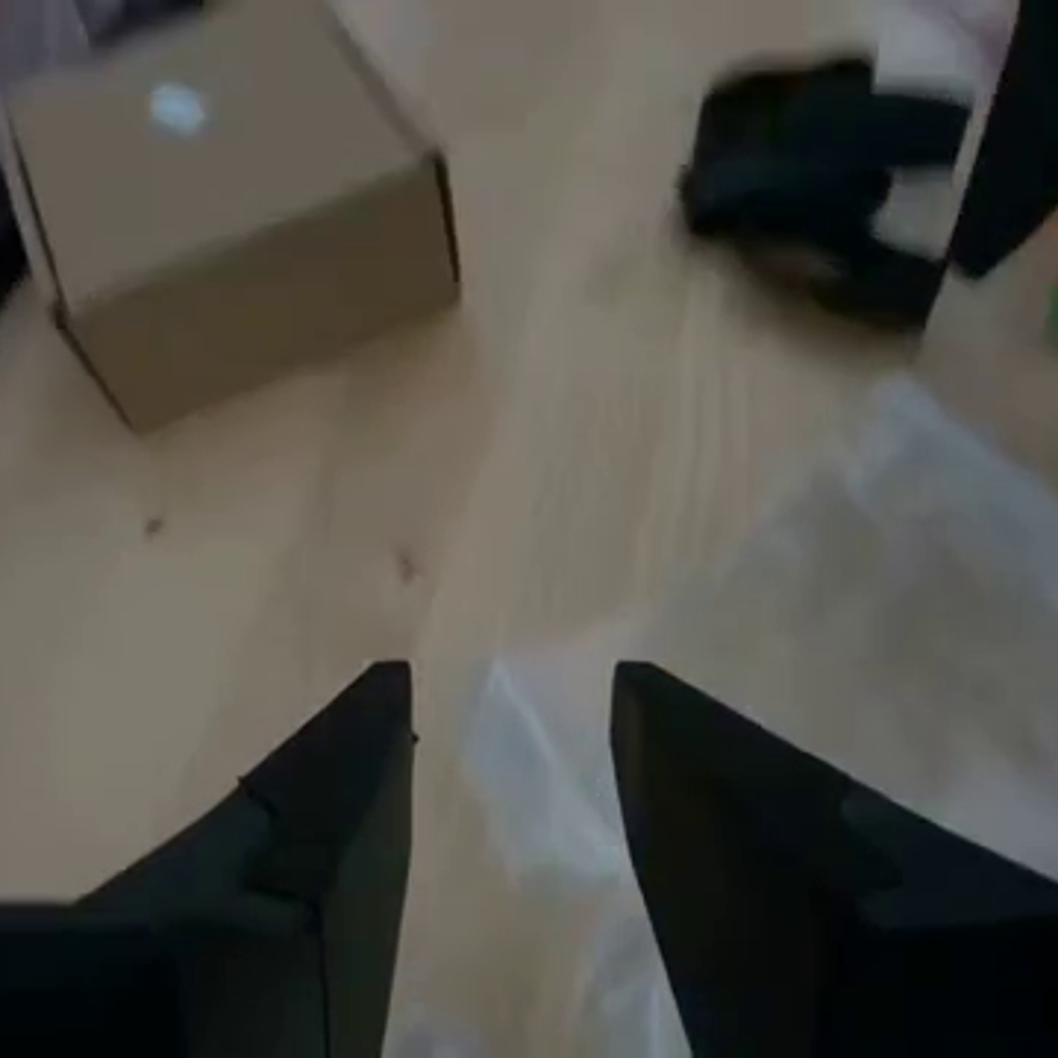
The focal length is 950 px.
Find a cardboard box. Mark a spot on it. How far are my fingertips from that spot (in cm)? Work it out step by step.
Where the fingertips would meet: at (526, 703), depth ≈ 11.0 cm
Cardboard box: at (233, 201), depth ≈ 23.9 cm
Forward = object depth − fingertip depth = 23.9 − 11.0 = 12.9 cm
Right of the fingertips ≈ -6.2 cm
Down from the fingertips ≈ -10.4 cm
Distance = √(forward² + right² + down²) = √(12.9² + (-6.2)² + (-10.4)²) = 17.7 cm
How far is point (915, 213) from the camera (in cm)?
27.2
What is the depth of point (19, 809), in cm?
21.7
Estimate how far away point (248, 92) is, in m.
0.262
